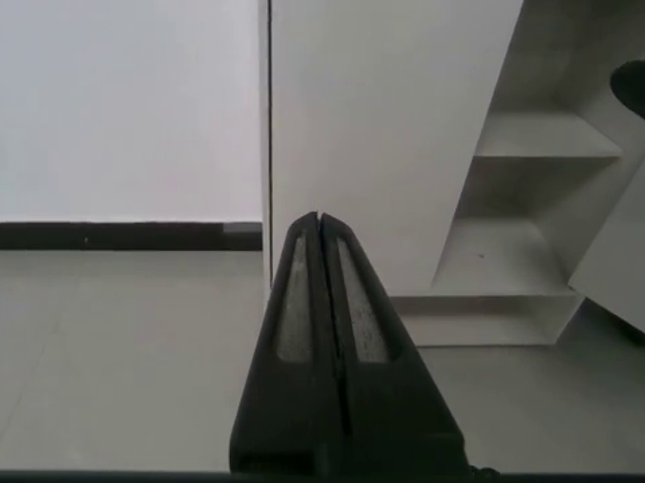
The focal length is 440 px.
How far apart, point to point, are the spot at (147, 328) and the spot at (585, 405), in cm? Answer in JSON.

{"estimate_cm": 80}

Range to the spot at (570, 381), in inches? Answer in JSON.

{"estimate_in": 32}

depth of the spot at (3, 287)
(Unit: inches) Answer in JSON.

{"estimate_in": 32}

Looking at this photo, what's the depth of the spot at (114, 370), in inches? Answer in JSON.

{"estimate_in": 29}

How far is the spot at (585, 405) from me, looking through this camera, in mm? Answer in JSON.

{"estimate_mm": 791}

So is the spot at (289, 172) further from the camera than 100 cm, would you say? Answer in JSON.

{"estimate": false}

